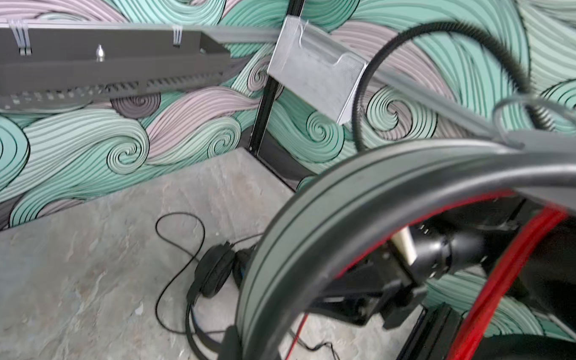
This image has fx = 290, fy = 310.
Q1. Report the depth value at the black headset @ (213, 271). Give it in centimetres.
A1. 54.9cm

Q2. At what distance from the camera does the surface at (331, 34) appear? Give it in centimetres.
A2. 80.6cm

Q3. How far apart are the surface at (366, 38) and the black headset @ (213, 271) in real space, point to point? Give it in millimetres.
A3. 643mm

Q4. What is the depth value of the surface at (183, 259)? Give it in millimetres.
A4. 638mm

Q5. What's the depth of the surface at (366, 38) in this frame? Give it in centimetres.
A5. 75.7cm

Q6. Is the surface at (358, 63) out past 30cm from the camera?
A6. Yes

